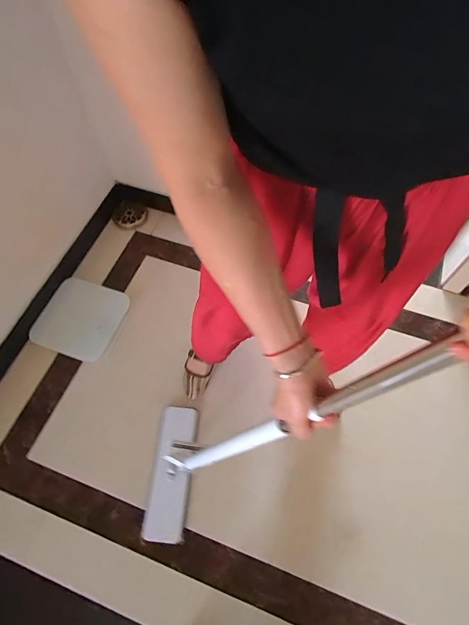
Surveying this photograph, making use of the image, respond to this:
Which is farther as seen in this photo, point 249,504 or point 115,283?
point 115,283

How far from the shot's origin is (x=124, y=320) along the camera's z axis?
127.1 centimetres

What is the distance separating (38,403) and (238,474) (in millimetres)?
668

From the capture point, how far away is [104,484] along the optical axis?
40.63 inches

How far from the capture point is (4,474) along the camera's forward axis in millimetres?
1044

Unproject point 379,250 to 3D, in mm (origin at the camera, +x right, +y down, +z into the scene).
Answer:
(200, -86, 504)

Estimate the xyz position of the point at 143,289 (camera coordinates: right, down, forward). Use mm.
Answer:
(-331, -82, 1324)

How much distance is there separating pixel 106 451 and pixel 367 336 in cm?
81.4

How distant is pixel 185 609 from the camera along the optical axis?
2.918 feet

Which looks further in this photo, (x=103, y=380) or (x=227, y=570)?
(x=103, y=380)

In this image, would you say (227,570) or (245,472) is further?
(245,472)

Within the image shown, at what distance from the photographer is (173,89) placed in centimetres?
23.6

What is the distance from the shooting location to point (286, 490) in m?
1.046

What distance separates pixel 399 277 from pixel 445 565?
94.0 centimetres

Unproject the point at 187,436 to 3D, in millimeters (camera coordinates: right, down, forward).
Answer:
(-138, 364, 1072)

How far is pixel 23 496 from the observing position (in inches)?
39.59

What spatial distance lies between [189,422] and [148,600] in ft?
1.404

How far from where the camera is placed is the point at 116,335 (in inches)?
48.85

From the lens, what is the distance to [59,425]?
108.6 cm

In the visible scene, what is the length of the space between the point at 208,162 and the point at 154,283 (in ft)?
3.484

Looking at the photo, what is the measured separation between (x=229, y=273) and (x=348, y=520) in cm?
92.9
